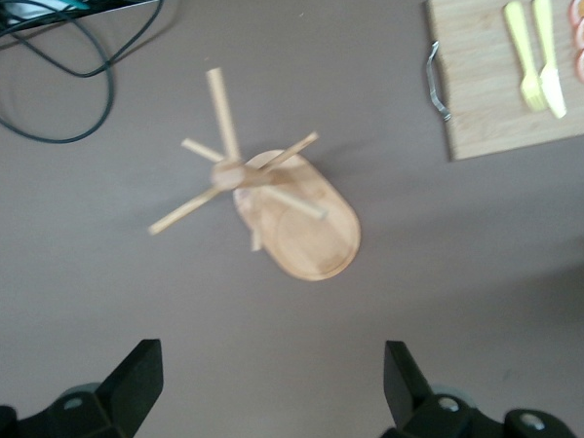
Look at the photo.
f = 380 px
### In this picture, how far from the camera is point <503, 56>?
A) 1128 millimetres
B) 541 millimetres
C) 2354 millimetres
B

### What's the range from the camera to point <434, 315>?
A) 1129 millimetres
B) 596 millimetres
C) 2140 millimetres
B

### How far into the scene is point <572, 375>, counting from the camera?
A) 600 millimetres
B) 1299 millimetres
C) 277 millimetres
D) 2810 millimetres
A

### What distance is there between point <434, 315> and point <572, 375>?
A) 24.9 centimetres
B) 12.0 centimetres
A

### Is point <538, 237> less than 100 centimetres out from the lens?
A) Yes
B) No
A

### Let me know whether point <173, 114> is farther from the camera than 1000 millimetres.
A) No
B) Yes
A

